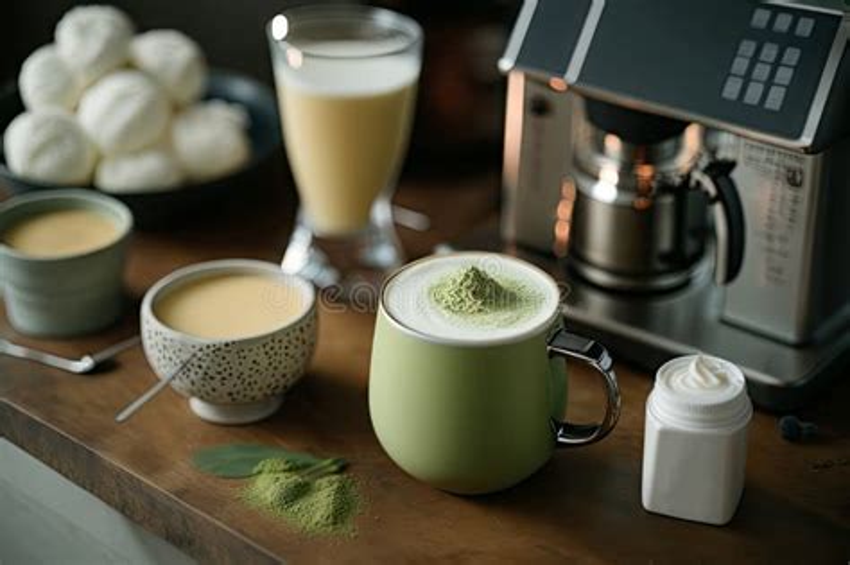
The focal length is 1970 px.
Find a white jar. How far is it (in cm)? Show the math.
Pixel: (696, 440)
Edge pixels: (689, 519), (702, 356)
Span in pixels = √((702 - 689)² + (519 - 356)²) = 164 px
Real span ≈ 7.5 cm
Distance from the camera = focal length · real span / span in pixels = 1970 · 7.5 / 164 = 90.1 cm
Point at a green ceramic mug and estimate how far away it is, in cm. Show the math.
Pixel: (476, 384)
Edge pixels: (373, 345), (607, 433)
Span in pixels = √((607 - 373)² + (433 - 345)²) = 250 px
Real span ≈ 11.5 cm
Distance from the camera = focal length · real span / span in pixels = 1970 · 11.5 / 250 = 90.6 cm
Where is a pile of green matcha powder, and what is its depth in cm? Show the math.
Pixel: (303, 497)
Edge pixels: (250, 481), (355, 513)
Span in pixels = √((355 - 250)² + (513 - 481)²) = 110 px
Real span ≈ 5.3 cm
Distance from the camera = focal length · real span / span in pixels = 1970 · 5.3 / 110 = 94.9 cm
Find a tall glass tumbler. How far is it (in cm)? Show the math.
Pixel: (343, 135)
Edge pixels: (343, 6), (343, 296)
Span in pixels = 296 - 6 = 290 px
Real span ≈ 16.8 cm
Distance from the camera = focal length · real span / span in pixels = 1970 · 16.8 / 290 = 114.1 cm
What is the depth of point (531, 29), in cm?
100.8
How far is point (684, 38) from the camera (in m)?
0.96
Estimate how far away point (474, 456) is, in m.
0.91
